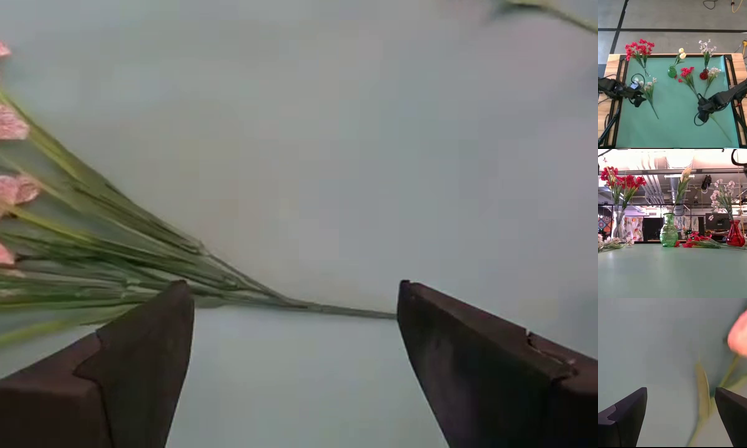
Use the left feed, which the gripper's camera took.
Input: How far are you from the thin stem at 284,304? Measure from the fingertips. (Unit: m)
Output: About 0.137 m from the thin stem at 284,304.
